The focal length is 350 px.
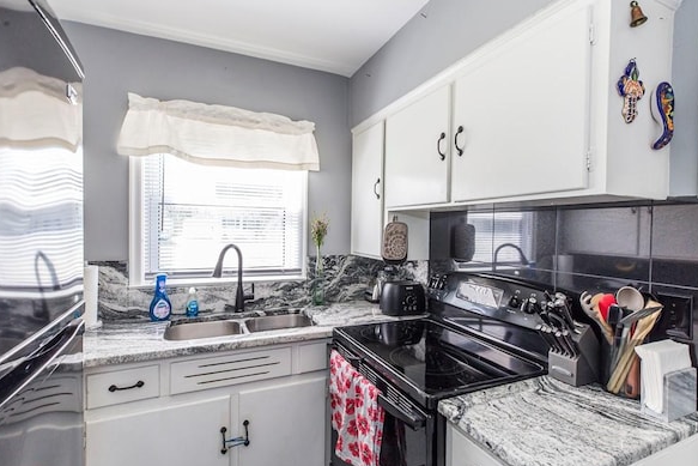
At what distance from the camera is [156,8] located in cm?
182

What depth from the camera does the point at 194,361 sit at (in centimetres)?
158

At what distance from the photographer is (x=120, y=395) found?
1.46m

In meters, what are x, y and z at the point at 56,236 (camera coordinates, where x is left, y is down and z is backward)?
(0.66, 0.01, -0.80)

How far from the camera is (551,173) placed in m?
1.08

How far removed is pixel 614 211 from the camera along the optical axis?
1.21m

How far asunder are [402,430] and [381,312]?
0.95 metres

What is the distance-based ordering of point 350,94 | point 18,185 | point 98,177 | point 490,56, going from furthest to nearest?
1. point 350,94
2. point 98,177
3. point 490,56
4. point 18,185

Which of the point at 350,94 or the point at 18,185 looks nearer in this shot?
the point at 18,185

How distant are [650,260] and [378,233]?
4.11ft

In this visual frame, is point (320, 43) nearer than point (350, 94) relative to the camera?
Yes

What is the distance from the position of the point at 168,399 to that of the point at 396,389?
103 centimetres

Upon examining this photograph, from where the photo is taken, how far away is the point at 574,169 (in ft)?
3.32

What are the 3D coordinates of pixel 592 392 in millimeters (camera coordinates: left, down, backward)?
(-760, 497, -1097)

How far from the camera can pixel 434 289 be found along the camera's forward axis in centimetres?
202

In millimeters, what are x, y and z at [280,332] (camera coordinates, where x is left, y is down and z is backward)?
(342, 500, -1772)

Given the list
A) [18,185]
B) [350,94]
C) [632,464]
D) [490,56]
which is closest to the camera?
[18,185]

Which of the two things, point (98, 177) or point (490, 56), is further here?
point (98, 177)

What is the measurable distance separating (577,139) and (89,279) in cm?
208

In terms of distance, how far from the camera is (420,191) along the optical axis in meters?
1.70

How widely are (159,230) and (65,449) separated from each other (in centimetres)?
136

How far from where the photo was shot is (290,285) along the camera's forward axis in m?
2.34

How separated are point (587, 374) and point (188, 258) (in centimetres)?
203
